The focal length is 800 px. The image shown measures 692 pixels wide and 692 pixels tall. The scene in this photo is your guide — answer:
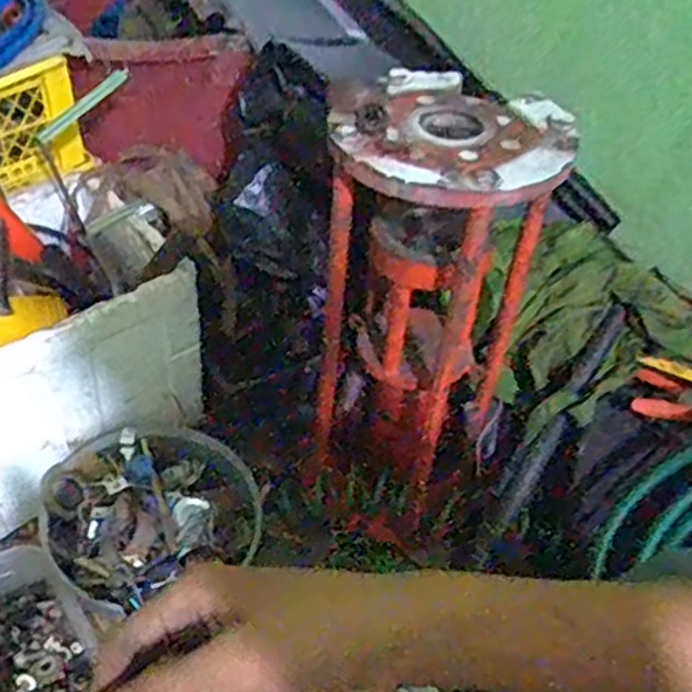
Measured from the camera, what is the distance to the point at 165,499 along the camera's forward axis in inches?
32.20

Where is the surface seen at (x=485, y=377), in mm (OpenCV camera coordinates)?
(150, 36, 892)

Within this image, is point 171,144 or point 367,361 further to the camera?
point 171,144

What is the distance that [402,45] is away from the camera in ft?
3.129

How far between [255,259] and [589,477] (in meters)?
0.437

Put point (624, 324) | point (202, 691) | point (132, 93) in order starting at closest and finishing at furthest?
point (202, 691)
point (624, 324)
point (132, 93)

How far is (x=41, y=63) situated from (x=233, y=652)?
0.776 m

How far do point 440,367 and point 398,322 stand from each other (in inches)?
2.48

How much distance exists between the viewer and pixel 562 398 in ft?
2.924

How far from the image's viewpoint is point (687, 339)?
0.902m

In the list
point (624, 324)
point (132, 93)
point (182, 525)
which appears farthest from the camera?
point (132, 93)

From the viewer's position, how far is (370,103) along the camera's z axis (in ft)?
2.267

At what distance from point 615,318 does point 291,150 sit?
397mm

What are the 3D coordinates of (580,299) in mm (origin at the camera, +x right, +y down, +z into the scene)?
(258, -49, 935)

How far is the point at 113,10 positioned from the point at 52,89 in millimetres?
290

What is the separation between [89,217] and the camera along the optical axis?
925 mm

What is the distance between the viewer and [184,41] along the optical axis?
3.159ft

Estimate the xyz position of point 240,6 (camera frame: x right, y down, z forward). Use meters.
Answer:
(-0.124, -0.385, 0.953)

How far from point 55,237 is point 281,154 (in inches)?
11.37

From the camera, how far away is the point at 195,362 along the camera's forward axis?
36.44 inches

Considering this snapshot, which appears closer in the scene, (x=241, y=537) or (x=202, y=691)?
(x=202, y=691)

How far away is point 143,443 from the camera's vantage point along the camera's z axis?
2.828 ft

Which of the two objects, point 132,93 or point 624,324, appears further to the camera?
point 132,93
